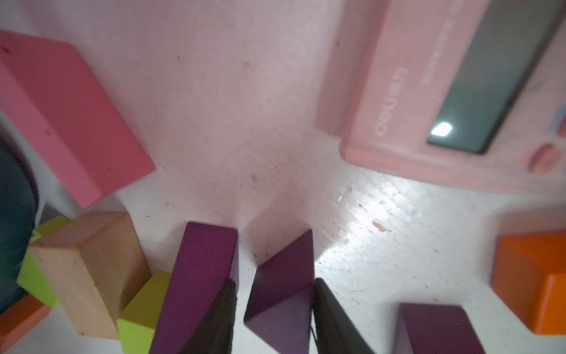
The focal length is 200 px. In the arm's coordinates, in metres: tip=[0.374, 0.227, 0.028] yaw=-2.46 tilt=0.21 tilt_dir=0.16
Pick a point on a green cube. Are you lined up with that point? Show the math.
Green cube: at (136, 322)
Where the gripper would land: (274, 289)
Offset right in the image ~ -0.069 m
Offset up in the image ~ -0.020 m
Image right, in the arm's axes = (cos(yaw), sin(yaw)) = (cos(-2.46), sin(-2.46)) = (-0.777, -0.630)
Image up, in the arm's axes = (-sin(yaw), cos(yaw)) = (0.630, -0.777)
Move = offset right * image right + offset up * image up = -0.069 * (-0.777, -0.630) + (-0.020) * (0.630, -0.777) = (0.041, 0.059) m
Goal = tip + move = (0.374, 0.227) + (0.041, 0.059) = (0.415, 0.286) m
Length of the move = sqrt(0.041**2 + 0.059**2) = 0.072 m
Lined up (within 0.02 m)? 0.072 >= 0.02, so no
